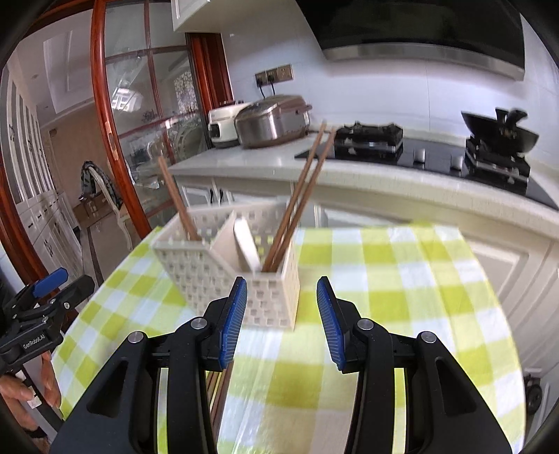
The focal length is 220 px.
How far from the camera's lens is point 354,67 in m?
0.733

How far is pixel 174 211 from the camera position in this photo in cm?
126.6

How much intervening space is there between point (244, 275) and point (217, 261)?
0.030 meters

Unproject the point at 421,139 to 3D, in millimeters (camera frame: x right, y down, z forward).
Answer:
(572, -370, 683)

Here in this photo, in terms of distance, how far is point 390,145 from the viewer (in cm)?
55.1

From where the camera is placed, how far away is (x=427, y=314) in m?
0.227

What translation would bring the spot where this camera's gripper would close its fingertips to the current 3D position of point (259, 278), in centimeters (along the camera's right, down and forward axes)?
(-2.1, 0.8, 7.0)

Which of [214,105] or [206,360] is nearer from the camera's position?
[206,360]

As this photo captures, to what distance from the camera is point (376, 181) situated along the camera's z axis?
16.31 inches

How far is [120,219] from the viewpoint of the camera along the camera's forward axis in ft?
5.780

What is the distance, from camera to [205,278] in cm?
21.8

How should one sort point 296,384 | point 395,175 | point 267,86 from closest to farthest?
point 296,384 < point 395,175 < point 267,86

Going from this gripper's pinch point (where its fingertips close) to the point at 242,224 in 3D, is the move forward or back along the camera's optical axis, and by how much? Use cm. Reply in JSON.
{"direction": "forward", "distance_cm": 12.3}

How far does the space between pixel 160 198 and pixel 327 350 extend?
127.0 cm

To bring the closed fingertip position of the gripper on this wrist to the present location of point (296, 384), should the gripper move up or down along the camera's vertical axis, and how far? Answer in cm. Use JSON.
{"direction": "down", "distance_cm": 13.3}

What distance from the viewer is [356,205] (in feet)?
1.656

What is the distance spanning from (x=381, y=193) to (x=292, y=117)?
0.573 m

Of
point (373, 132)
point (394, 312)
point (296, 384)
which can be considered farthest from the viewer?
point (373, 132)

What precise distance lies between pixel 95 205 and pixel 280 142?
546.8cm

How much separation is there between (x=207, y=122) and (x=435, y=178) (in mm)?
1362

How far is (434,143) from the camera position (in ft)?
2.022

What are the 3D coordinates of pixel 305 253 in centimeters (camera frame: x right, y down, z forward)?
(4.4, 4.0, 38.7)

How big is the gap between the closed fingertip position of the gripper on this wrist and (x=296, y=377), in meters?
0.148

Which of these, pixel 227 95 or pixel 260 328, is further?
pixel 227 95

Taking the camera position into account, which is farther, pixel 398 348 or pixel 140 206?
pixel 140 206

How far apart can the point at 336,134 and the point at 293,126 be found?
0.272 metres

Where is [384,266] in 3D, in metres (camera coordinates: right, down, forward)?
(0.168, 0.059, 0.321)
